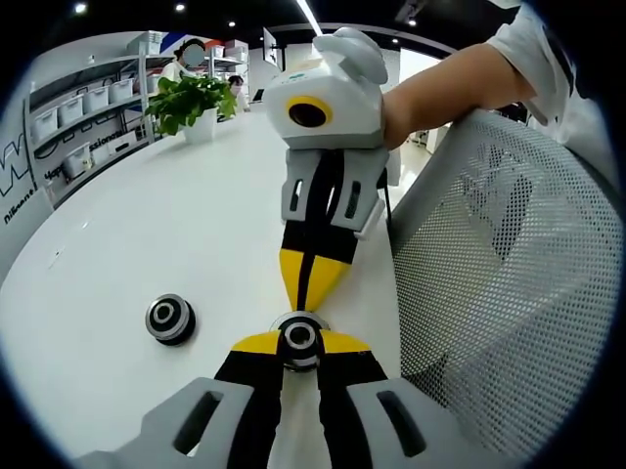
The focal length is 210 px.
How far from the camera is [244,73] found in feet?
11.168

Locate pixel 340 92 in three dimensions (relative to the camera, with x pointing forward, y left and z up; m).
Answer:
(0.091, -0.017, 0.078)

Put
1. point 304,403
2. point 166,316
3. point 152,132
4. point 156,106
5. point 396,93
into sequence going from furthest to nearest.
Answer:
1. point 152,132
2. point 156,106
3. point 396,93
4. point 166,316
5. point 304,403

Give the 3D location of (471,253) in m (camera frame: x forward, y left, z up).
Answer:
(0.144, -0.147, -0.014)

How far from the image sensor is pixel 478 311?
120 millimetres

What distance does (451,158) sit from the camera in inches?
7.20

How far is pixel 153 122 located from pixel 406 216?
2800 millimetres

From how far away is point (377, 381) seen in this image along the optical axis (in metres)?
0.060

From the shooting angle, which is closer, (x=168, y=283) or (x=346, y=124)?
(x=346, y=124)

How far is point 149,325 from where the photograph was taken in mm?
112

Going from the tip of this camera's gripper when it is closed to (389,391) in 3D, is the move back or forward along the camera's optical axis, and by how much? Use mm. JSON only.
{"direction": "back", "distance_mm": 64}

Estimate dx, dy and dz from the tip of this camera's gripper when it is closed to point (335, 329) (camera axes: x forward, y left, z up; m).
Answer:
(0.028, -0.017, -0.011)

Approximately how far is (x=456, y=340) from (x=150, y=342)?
0.846ft

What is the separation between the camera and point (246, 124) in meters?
0.921

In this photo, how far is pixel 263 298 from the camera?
0.537ft

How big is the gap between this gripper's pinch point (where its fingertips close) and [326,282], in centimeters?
3.6

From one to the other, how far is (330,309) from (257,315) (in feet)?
0.189

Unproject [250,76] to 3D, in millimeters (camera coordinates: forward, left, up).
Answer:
(3870, 1451, 4025)

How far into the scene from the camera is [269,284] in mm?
175

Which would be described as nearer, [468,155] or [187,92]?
[468,155]

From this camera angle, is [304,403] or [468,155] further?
[468,155]

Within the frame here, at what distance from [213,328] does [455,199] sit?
10.16 inches

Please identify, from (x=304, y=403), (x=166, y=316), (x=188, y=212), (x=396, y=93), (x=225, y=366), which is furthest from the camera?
(x=188, y=212)

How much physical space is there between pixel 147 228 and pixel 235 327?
221 millimetres

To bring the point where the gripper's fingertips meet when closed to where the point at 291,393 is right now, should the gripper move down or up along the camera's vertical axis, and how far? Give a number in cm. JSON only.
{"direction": "down", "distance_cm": 4.2}

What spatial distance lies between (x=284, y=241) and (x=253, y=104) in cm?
208.6

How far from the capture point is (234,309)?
153 mm
